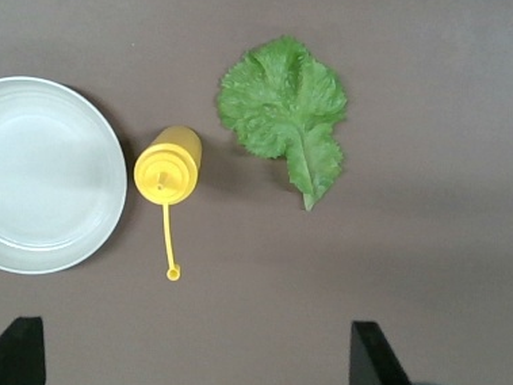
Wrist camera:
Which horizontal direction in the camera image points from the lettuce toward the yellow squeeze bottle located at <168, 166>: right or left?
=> left
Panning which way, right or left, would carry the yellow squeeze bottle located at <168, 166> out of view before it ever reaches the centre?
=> right
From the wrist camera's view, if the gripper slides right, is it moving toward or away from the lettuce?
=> toward
